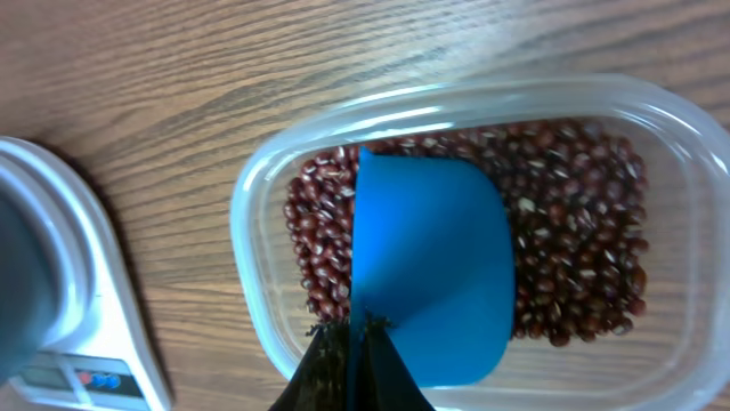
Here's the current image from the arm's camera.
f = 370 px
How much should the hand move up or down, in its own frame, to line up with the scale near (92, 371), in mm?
160 mm down.
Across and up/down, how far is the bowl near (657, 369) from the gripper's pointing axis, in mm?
145 mm right / 78 mm down.
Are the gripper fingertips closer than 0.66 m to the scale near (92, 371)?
Yes.
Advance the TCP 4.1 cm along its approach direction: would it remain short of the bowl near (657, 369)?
Yes.
